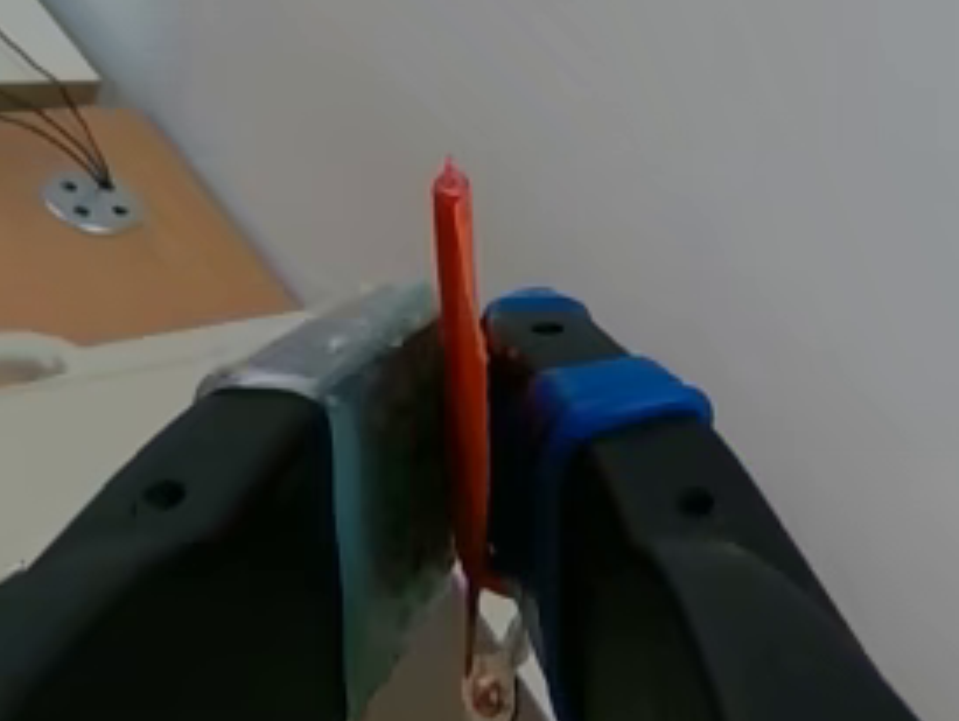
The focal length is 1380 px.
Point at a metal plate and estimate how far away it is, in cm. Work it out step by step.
Location: (106, 211)
Edge pixels: (43, 186), (142, 222)
Size in the image = √((142 - 43)² + (222 - 186)²) = 105 px
Physical size ≈ 7.5 cm
Distance from the camera = focal length × physical size / size in the image = 1380 × 7.5 / 105 = 98.6 cm
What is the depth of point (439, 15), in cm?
90.0
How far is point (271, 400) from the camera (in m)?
0.103
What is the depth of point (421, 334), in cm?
12.0
